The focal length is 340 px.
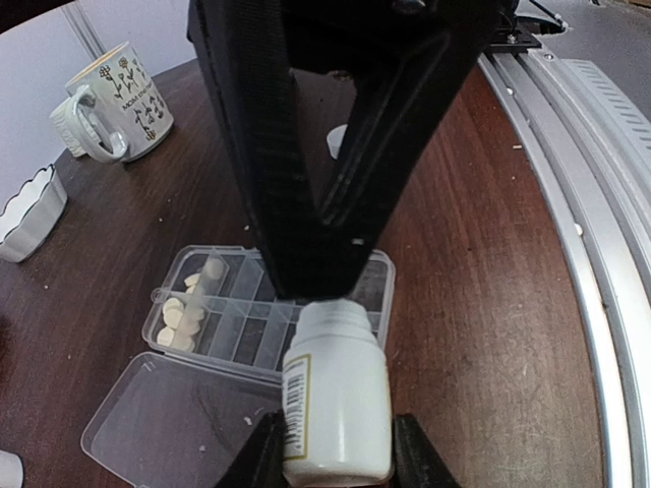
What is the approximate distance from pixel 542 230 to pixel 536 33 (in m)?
0.355

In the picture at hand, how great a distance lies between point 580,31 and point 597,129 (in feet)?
0.846

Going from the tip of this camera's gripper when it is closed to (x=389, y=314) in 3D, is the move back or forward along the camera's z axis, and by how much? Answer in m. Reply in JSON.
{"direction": "forward", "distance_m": 0.058}

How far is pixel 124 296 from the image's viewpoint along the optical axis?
210mm

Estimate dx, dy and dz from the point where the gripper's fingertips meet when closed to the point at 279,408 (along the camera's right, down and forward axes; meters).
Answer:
(-0.026, 0.016, 0.049)

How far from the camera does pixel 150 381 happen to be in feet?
0.538

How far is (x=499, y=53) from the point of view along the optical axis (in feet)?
0.942

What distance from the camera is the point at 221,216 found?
0.232m

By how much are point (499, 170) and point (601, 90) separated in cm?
16.3

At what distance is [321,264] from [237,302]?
128mm

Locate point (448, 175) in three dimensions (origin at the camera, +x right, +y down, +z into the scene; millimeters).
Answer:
(70, -49, 201)

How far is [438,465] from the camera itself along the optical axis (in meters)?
0.065

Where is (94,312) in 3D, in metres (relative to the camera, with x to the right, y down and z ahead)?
(-0.179, 0.043, 0.210)

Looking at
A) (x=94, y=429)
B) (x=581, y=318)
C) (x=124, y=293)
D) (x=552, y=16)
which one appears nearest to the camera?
(x=581, y=318)

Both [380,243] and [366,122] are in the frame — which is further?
[380,243]

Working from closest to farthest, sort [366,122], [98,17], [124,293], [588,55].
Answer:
[366,122], [124,293], [588,55], [98,17]

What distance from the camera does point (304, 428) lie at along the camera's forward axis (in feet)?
0.255

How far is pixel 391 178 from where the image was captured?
6.6cm

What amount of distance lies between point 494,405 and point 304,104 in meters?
0.288

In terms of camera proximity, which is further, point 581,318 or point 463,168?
point 463,168

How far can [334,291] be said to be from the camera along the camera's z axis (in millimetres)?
68

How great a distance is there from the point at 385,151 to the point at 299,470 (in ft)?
0.247

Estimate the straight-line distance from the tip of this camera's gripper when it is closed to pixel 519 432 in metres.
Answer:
0.076

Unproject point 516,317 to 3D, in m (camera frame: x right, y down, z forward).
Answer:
(0.082, 0.029, 0.139)

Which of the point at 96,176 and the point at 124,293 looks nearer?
the point at 124,293

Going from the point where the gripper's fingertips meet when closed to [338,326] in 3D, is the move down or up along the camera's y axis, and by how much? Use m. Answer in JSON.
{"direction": "up", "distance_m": 0.031}

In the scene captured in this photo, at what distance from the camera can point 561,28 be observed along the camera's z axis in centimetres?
30.4
